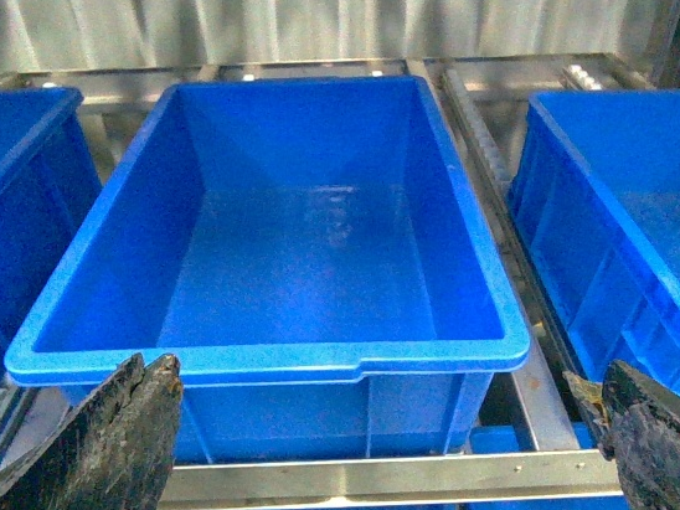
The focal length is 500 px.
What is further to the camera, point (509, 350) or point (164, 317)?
point (164, 317)

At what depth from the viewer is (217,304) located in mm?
586

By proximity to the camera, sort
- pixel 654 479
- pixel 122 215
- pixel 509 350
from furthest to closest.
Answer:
pixel 122 215, pixel 509 350, pixel 654 479

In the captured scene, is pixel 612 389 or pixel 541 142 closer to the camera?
pixel 612 389

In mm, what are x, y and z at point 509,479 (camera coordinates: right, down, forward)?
(141, 187, 402)

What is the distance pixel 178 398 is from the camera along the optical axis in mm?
100

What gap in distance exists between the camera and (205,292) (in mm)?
603

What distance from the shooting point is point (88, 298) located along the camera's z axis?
407mm

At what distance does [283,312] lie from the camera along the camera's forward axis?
1.889 feet

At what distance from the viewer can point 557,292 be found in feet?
1.776

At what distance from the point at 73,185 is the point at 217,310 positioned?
0.263m

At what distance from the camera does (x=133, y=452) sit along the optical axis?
3.29 inches

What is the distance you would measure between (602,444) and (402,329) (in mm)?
460

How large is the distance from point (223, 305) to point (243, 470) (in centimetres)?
23.3

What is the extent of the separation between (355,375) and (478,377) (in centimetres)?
9.8

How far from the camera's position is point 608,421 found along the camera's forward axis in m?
0.095

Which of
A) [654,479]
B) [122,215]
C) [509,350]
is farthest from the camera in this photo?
[122,215]

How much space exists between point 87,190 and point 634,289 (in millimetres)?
658

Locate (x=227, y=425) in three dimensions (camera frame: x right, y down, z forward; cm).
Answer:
(-8.8, 13.3, 38.5)

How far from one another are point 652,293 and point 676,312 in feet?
0.084

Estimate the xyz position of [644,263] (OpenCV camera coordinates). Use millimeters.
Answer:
(236, 7, 374)

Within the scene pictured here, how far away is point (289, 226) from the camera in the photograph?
2.322 ft
